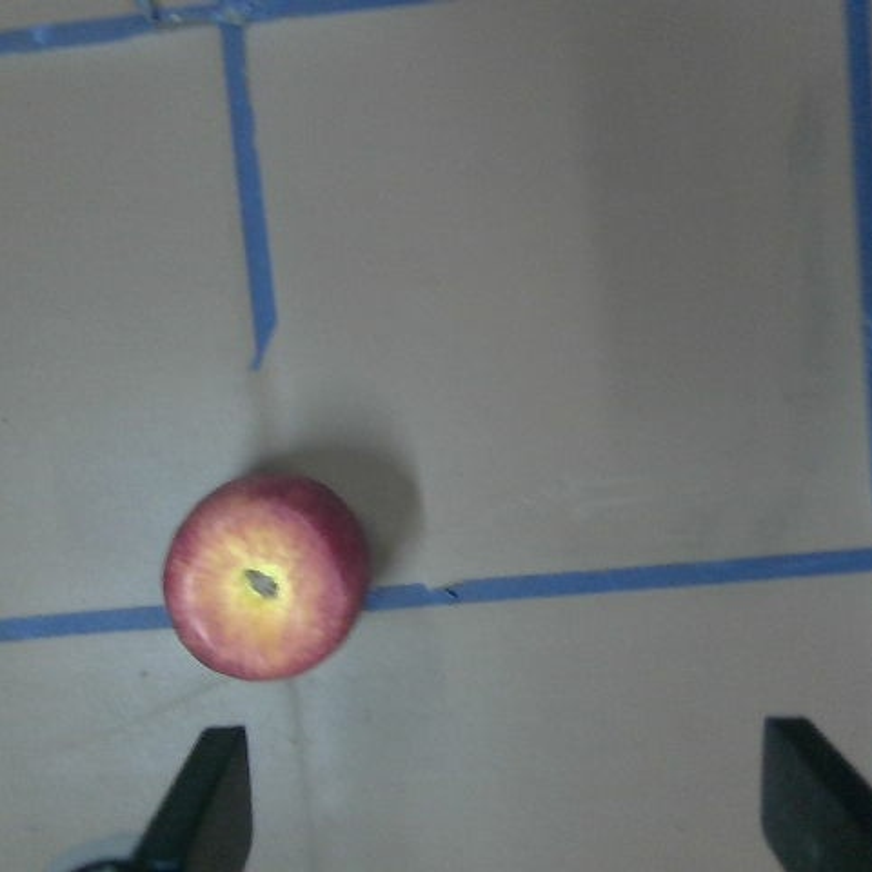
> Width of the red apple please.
Around 7.1 cm.
